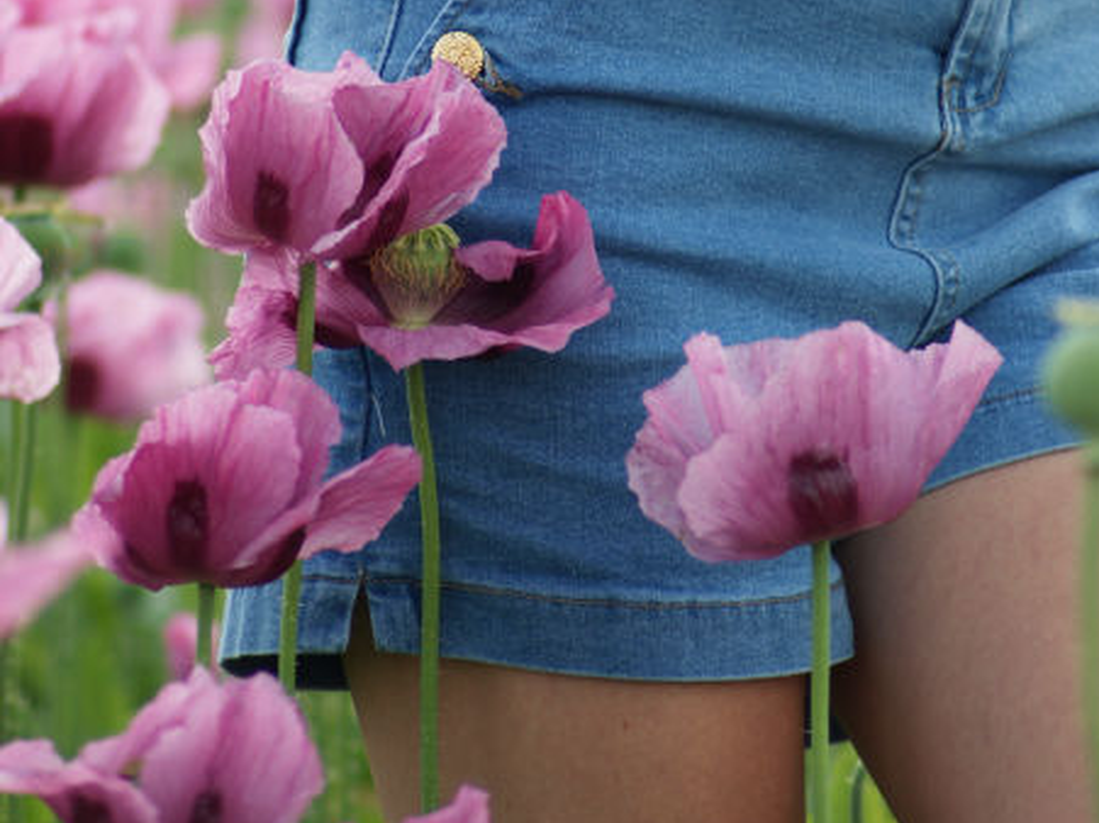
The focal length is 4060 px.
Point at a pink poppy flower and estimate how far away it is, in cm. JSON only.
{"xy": [427, 298], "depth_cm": 152.8}
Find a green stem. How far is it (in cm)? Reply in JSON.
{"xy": [427, 592], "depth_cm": 154.5}
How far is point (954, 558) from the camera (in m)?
1.59
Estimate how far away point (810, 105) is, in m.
1.62
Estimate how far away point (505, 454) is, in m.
1.62
